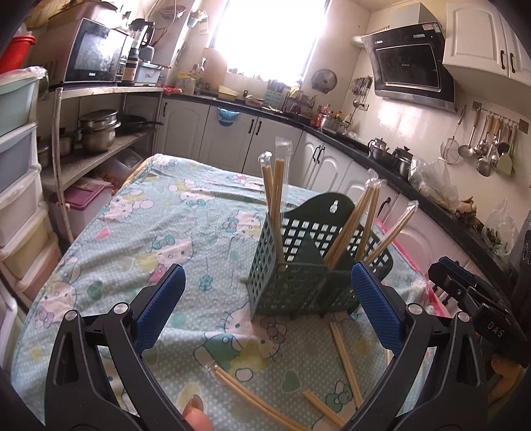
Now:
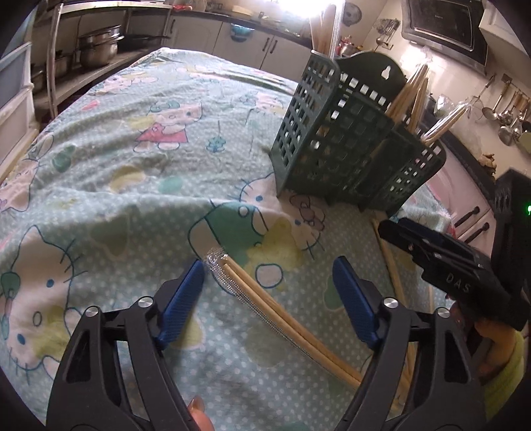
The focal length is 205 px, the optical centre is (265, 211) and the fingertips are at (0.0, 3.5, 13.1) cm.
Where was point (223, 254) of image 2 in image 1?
[215, 365]
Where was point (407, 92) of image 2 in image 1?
[354, 217]
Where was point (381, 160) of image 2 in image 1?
[328, 287]
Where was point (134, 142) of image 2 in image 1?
[146, 283]
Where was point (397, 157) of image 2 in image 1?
[341, 283]
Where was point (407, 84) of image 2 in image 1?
[355, 208]
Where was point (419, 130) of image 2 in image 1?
[371, 240]
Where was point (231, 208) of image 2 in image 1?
[217, 339]
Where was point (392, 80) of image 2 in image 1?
[341, 208]
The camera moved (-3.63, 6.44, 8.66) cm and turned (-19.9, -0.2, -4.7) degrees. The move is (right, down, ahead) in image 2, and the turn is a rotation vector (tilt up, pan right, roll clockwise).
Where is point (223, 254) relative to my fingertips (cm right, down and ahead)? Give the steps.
In image 1: (215, 365)
Lens distortion: too large to triangulate
Depth ≈ 13.0 cm
Right of the camera = (x − centre x) × depth ÷ focal length = (223 − 265) × 13.0 ÷ 205 = -2.7 cm
Down from the camera = (y − centre y) × depth ÷ focal length = (254 − 211) × 13.0 ÷ 205 = 2.7 cm
From the fingertips = (right, down, depth) − fingertips = (-2.7, 2.7, 13.0) − (0.0, 3.5, 13.1) = (-2.7, -0.8, -0.1) cm
Would the fingertips close on that exact spot? maybe
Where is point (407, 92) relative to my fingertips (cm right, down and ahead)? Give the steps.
In image 1: (354, 217)
Lens distortion: too large to triangulate
Depth ≈ 15.7 cm
Right of the camera ≈ 15.7 cm
Down from the camera ≈ -13.2 cm
From the fingertips = (right, down, depth) − fingertips = (15.7, -13.2, 15.7) − (0.0, 3.5, 13.1) = (15.7, -16.7, 2.6) cm
Would the fingertips close on that exact spot? no
